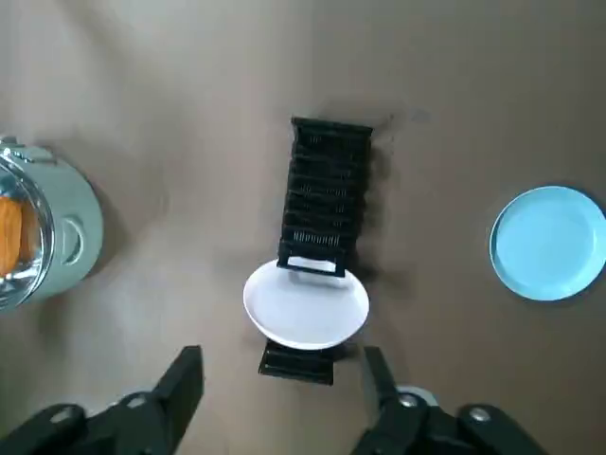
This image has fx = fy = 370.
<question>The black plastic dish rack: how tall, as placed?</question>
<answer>Its top is 58 mm up.</answer>
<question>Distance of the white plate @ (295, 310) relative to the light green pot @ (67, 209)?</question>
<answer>Around 376 mm.</answer>
